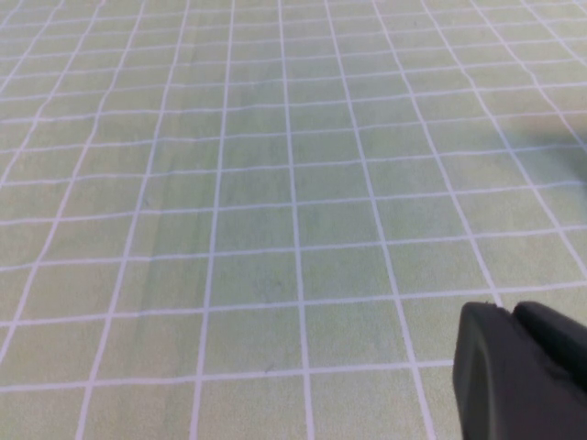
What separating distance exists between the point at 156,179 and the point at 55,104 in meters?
0.143

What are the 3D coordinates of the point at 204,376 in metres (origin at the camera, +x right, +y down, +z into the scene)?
(-0.038, 0.066, 0.247)

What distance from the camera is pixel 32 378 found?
252 millimetres

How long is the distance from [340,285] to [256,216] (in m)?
0.074

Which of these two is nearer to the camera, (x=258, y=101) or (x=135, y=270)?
(x=135, y=270)

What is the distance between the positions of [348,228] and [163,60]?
0.272 meters

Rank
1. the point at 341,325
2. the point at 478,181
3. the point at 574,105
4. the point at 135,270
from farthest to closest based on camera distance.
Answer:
the point at 574,105 → the point at 478,181 → the point at 135,270 → the point at 341,325

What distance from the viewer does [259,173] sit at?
358 millimetres

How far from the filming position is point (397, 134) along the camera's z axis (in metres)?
0.381

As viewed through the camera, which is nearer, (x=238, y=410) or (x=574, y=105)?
(x=238, y=410)

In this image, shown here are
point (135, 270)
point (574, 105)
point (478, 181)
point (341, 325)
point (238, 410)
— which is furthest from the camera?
point (574, 105)

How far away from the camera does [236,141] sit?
1.273 ft

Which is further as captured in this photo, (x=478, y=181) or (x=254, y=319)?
(x=478, y=181)

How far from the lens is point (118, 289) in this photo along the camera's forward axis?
0.290 meters

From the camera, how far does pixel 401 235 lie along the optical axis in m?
0.305

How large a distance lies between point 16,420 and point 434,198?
241 mm

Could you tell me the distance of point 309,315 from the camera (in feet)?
0.878

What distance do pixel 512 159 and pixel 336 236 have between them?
13.1 centimetres

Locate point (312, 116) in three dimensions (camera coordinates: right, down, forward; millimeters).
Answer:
(16, -81, 405)

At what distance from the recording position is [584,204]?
1.028 feet

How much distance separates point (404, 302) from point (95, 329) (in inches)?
5.92

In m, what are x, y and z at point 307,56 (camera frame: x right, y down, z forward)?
(0.015, -0.148, 0.480)

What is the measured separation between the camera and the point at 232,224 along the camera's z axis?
323 millimetres
